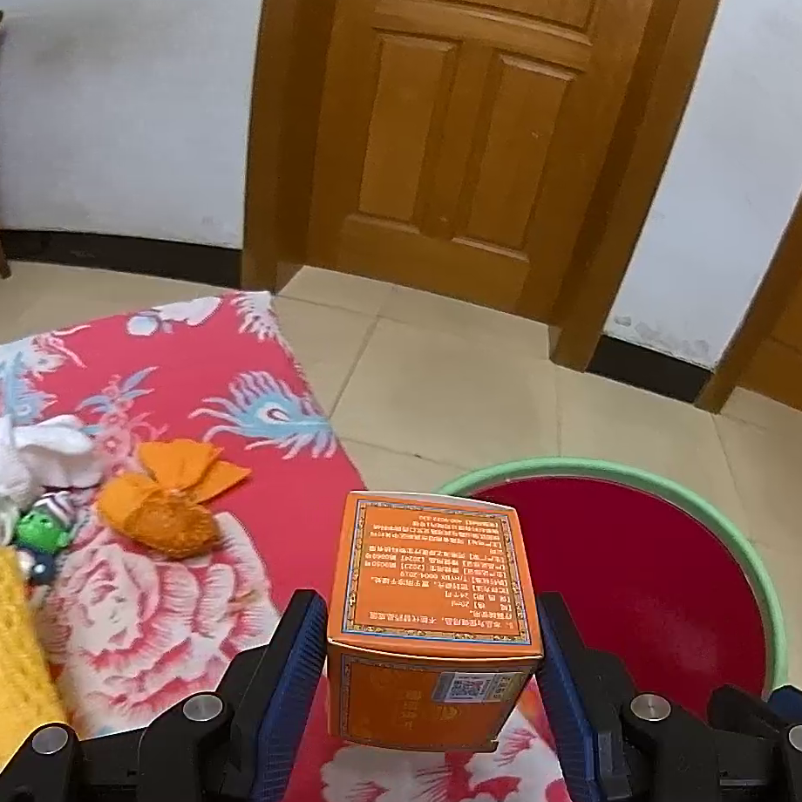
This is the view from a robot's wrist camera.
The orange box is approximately 4.3 centimetres in width.
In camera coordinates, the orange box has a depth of 10.7 centimetres.
